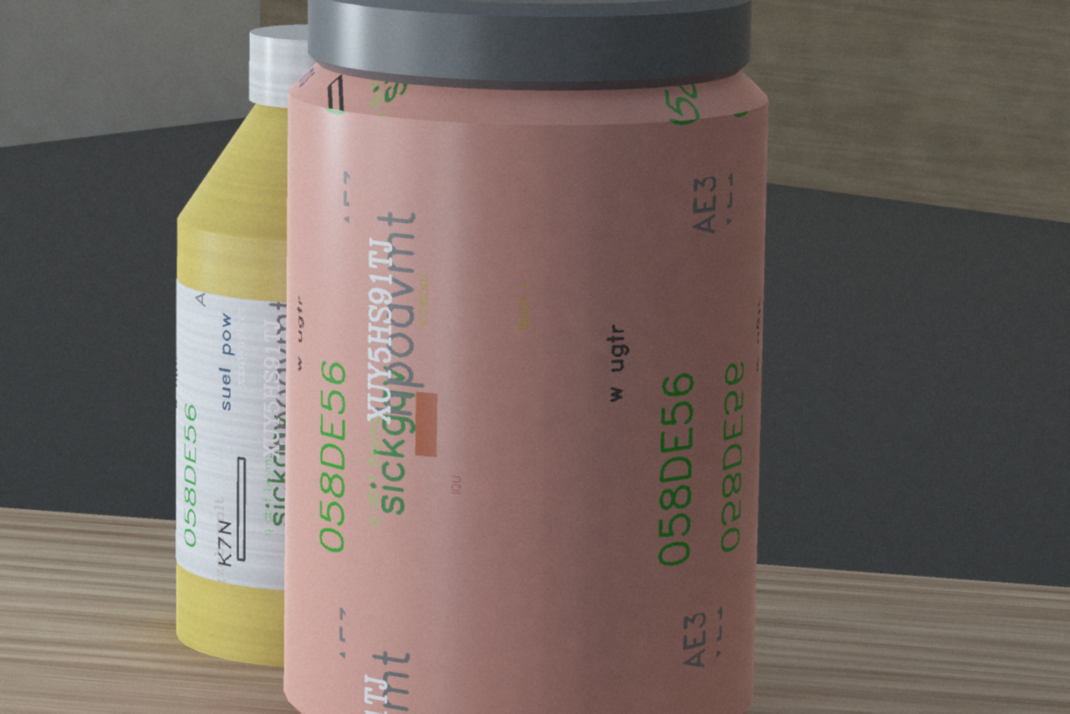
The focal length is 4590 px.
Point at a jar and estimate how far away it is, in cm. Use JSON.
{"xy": [523, 358], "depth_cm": 78.2}
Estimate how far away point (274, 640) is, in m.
0.875
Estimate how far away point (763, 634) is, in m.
0.908
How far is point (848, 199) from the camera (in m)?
4.237
